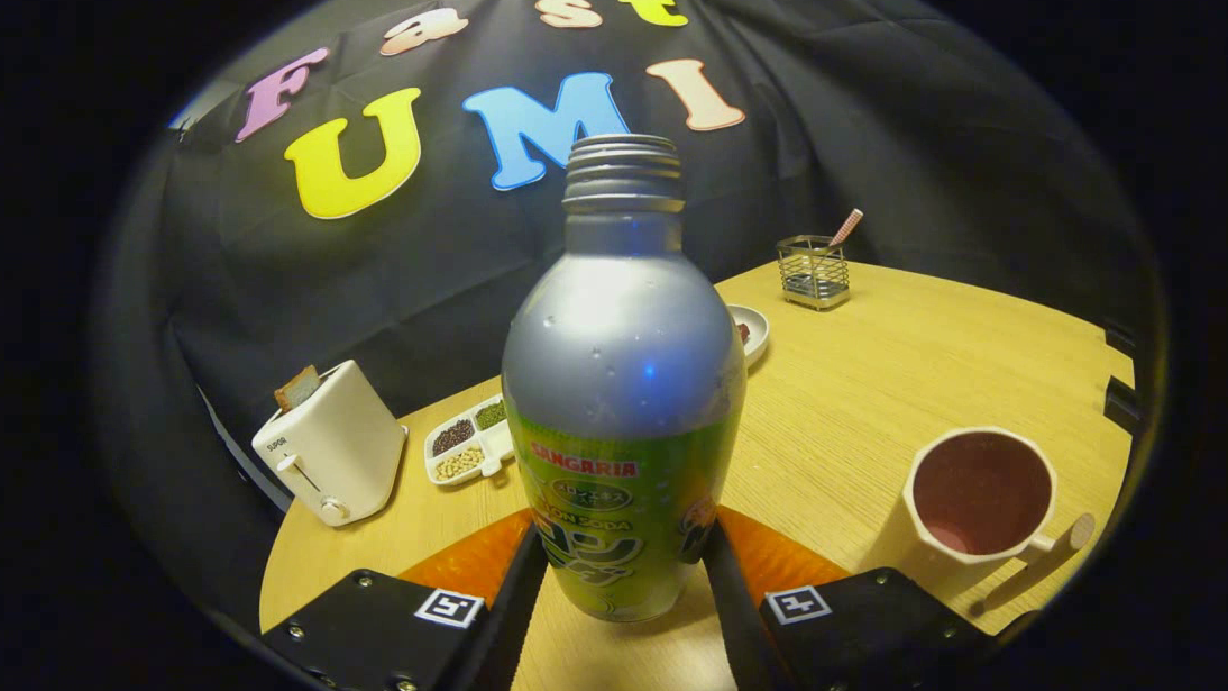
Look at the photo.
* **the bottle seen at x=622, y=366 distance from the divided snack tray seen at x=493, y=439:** 36.9 cm
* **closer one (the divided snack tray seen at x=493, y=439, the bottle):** the bottle
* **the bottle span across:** 5.6 cm
